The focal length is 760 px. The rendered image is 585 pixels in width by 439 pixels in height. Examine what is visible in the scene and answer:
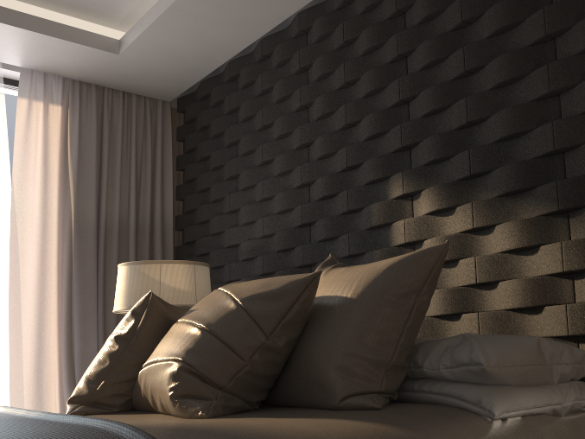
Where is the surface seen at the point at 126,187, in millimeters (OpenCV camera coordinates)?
(-1049, -209, 5144)

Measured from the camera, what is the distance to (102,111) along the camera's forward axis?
512 centimetres

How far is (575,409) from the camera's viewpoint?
205 centimetres

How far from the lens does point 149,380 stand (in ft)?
7.66

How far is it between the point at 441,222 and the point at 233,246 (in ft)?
5.96

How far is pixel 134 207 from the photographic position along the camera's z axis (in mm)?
5038

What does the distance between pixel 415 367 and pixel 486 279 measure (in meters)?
0.53

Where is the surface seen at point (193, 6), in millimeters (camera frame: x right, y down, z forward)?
(-479, -1060, 3913)

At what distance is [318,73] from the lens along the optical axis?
3.70 meters

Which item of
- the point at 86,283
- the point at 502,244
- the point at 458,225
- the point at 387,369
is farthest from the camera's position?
the point at 86,283

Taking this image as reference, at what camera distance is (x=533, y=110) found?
2.49m

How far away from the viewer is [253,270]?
421cm

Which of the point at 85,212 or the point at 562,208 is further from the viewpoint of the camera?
the point at 85,212

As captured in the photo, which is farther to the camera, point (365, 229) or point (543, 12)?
point (365, 229)

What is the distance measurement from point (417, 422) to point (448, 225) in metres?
1.14

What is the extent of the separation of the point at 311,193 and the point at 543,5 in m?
1.59

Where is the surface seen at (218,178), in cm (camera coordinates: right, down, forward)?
(-44, -25, 470)

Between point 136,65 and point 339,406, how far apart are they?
3193 mm

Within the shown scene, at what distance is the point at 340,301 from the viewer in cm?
223

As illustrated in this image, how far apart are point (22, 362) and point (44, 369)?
13cm

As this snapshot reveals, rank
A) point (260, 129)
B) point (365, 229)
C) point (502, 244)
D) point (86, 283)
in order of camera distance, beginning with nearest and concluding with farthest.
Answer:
point (502, 244)
point (365, 229)
point (260, 129)
point (86, 283)

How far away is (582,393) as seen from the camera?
2.06 m

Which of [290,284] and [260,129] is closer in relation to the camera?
[290,284]
